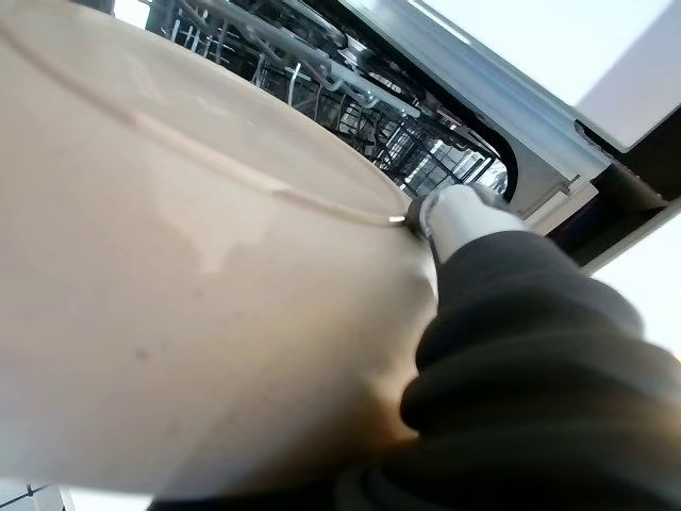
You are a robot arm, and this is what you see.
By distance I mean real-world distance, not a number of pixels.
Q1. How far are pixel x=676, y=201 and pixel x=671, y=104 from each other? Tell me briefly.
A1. Just about 1.7 in.

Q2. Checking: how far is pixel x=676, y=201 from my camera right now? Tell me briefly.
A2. About 5.1 in.

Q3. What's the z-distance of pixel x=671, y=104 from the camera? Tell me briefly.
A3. Around 5.3 in.

